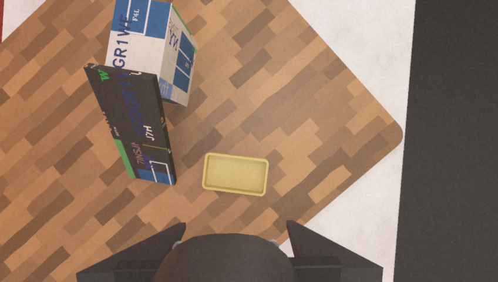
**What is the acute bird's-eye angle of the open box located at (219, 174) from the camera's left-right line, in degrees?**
about 7 degrees

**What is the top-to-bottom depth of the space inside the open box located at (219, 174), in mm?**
about 12 mm

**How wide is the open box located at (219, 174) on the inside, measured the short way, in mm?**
about 36 mm

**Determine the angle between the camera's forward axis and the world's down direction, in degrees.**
about 2 degrees

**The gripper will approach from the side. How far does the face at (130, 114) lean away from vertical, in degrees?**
about 48 degrees

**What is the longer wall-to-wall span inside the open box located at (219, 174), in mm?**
about 67 mm

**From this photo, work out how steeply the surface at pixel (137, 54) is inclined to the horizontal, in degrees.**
about 0 degrees

